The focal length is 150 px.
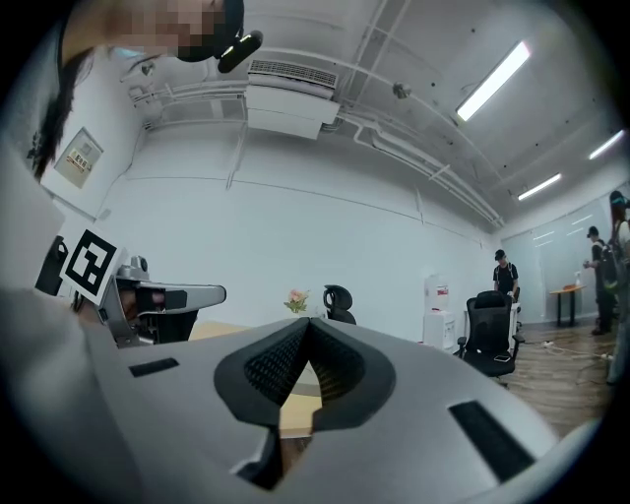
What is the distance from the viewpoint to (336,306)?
36.79 inches

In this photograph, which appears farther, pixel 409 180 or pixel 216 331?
pixel 409 180

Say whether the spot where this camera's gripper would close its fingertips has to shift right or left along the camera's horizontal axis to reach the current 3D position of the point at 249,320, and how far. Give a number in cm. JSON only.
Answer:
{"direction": "left", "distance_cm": 51.8}

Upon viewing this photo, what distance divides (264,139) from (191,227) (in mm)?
1438

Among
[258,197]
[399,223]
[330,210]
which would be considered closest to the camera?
[258,197]

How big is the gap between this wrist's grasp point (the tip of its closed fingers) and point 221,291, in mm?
117

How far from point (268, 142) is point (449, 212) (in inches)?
130.53

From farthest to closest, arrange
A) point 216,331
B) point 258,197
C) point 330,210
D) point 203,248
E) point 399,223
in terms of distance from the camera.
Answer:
1. point 399,223
2. point 330,210
3. point 258,197
4. point 203,248
5. point 216,331

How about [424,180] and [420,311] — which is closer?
[420,311]

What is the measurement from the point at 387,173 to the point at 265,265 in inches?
84.67

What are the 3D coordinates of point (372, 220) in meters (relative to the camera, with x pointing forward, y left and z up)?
(1.662, -0.701, 0.311)

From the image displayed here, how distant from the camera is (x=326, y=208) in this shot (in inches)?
61.32

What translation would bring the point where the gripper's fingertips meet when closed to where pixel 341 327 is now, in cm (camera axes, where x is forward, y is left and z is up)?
(-1.2, -2.6, -0.2)

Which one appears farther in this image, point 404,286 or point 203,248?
point 404,286

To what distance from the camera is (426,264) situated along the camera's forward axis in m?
1.703

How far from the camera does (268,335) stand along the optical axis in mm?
82

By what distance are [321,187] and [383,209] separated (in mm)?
840

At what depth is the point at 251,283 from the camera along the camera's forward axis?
3.891ft

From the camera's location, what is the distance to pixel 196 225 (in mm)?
1185

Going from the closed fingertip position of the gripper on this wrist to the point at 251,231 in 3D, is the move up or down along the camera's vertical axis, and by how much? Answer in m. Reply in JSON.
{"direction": "up", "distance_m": 0.196}

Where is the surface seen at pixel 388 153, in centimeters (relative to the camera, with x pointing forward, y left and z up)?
(156.9, -95.0, 119.2)

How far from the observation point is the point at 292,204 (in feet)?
4.850

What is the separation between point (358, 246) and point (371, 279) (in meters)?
0.364

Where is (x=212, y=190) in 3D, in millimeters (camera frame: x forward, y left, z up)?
(1307, 1045, 589)

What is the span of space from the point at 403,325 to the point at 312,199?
67.55 inches

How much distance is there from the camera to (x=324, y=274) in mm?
1356

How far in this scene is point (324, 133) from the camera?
1.685 metres
